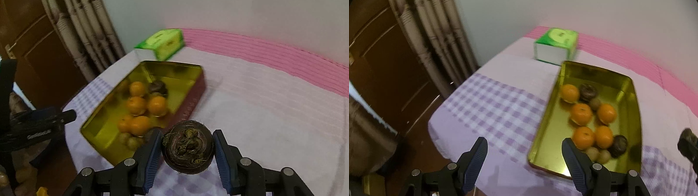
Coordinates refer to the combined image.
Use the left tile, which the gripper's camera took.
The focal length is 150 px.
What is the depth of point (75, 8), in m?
0.721
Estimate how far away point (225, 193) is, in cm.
15.5
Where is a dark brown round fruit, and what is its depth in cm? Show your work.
Pixel: (189, 146)
Edge pixels: (169, 166), (208, 129)
Size in pixels = √((208 − 169)² + (166 − 129)²) = 54 px
True size ≈ 4.0 cm
Distance from the camera = focal length × true size ÷ size in pixels = 150 × 4.0 ÷ 54 = 11.1 cm
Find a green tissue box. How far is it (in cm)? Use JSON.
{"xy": [164, 44], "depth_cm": 40.5}
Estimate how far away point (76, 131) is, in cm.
31.1
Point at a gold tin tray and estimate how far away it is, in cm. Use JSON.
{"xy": [103, 105], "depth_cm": 29.0}
